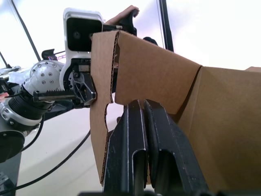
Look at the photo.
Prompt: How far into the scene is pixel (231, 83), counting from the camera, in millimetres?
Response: 97 millimetres

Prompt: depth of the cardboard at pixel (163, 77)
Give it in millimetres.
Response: 114 millimetres

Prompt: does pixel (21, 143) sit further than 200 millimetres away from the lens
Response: yes

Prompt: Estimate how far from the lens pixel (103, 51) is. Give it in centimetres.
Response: 9.7 centimetres

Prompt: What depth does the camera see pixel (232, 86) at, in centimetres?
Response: 9.7 centimetres

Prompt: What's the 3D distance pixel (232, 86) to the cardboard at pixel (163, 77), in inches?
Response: 1.7 inches

